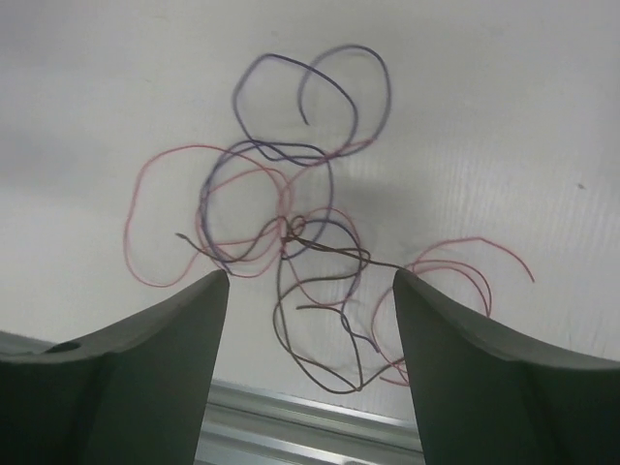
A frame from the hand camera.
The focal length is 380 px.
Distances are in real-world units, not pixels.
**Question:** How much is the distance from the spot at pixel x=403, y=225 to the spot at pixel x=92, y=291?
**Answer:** 261mm

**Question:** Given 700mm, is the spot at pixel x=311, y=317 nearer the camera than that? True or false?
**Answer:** True

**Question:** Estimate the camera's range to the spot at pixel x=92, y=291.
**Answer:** 318mm

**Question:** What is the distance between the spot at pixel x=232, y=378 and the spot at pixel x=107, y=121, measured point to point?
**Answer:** 225mm

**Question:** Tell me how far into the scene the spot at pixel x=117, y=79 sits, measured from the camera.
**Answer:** 285mm

